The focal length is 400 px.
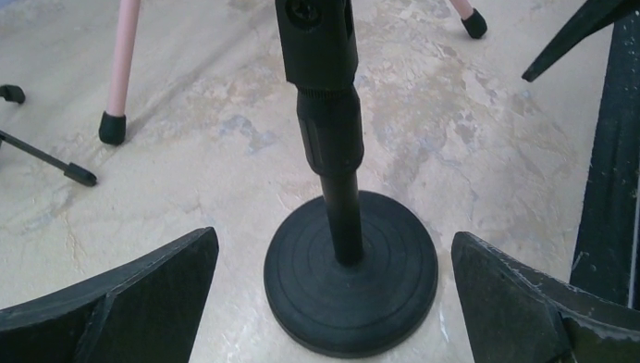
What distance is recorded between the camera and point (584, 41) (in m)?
0.375

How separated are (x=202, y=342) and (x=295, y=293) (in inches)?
2.45

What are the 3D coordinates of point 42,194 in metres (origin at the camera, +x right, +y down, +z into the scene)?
(-0.218, 0.010, 0.331)

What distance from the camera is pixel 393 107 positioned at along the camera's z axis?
1.137ft

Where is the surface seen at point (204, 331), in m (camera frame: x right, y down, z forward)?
(-0.069, 0.090, 0.247)

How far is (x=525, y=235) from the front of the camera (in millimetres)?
257

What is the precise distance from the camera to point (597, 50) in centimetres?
36.5

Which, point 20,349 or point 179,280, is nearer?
point 20,349

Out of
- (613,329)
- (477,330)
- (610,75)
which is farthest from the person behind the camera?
(610,75)

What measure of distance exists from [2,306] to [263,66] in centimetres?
27.7

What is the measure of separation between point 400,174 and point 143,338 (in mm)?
230

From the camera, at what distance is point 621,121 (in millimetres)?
310

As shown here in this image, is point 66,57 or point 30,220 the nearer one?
point 30,220

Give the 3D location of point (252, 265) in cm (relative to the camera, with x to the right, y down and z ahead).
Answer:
(-4.4, 5.5, 27.0)

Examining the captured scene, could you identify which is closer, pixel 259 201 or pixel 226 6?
pixel 259 201

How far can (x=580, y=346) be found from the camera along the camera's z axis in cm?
6.4

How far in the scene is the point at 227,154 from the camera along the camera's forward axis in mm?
335

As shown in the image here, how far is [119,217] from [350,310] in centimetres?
19.0

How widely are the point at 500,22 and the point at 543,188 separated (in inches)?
8.71

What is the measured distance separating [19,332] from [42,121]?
39.3cm

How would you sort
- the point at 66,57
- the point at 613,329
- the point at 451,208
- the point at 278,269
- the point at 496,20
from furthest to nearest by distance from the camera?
the point at 66,57
the point at 496,20
the point at 451,208
the point at 278,269
the point at 613,329

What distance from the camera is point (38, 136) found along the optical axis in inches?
14.79

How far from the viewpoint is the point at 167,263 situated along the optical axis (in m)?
0.113
